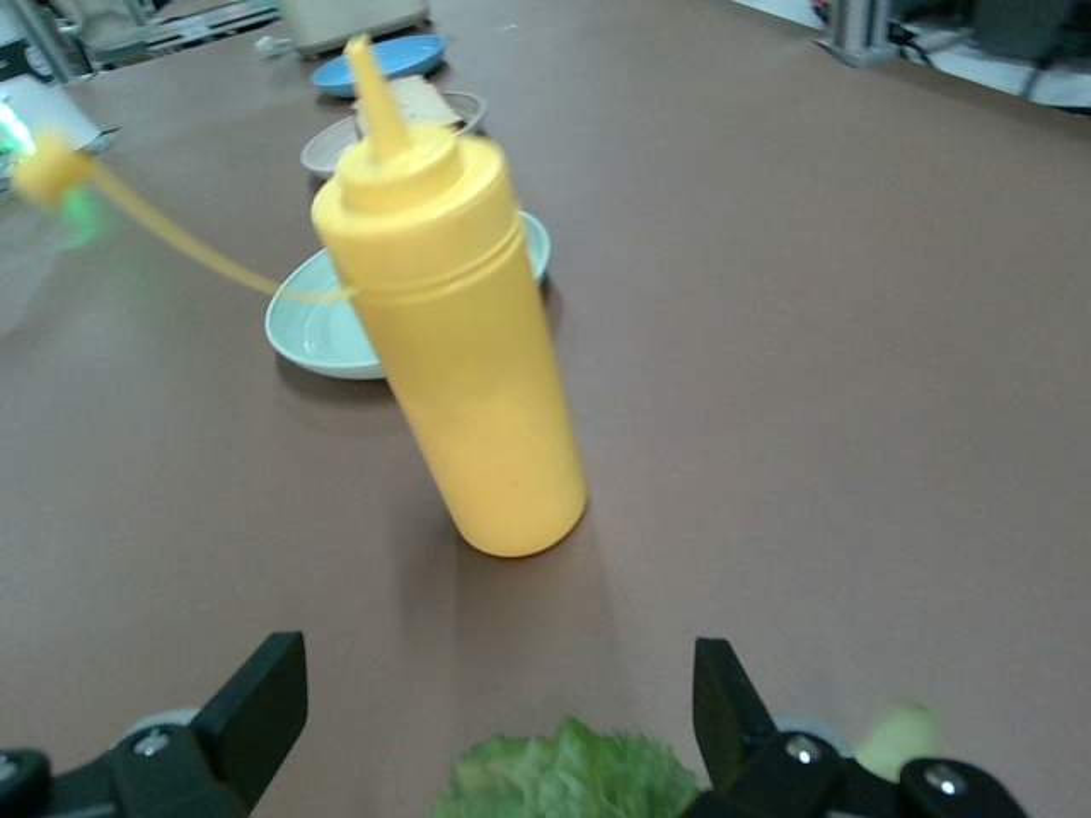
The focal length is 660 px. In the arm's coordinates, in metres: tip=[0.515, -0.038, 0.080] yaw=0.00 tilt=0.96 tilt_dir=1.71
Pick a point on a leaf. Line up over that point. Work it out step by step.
Leaf: at (571, 776)
Where the gripper would land: (562, 758)
Offset right in the picture ≈ 0.003 m
Offset up in the picture ≈ -0.006 m
Picture right, in the arm's axes = (cos(yaw), sin(yaw)) = (cos(0.00), sin(0.00)) = (1.000, 0.000)
Picture up, in the arm's axes = (-sin(yaw), cos(yaw)) = (0.000, 1.000)
Move = offset right × picture right + offset up × picture up = 0.003 × (1.000, 0.000) + (-0.006) × (0.000, 1.000) = (0.003, -0.006) m
New position = tip + move = (0.515, -0.038) + (0.003, -0.006) = (0.518, -0.044) m
Distance to move = √(0.003² + (-0.006)²) = 0.007 m
Lined up to begin with (within 0.02 m)? 0.007 < 0.02, so yes
